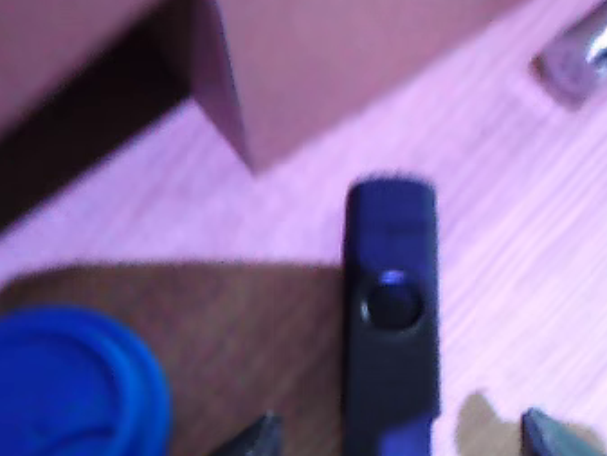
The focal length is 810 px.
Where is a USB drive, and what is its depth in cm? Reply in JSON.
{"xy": [389, 341], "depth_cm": 16.0}
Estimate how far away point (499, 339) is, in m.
0.174
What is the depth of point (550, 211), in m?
0.186
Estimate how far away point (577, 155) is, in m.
0.192
